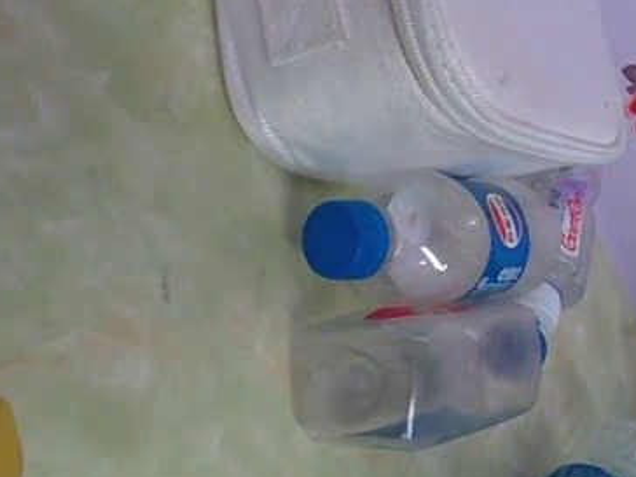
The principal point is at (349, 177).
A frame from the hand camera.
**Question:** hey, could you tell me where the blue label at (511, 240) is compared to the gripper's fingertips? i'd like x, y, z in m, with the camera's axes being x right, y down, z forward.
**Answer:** (0.071, -0.002, 0.213)

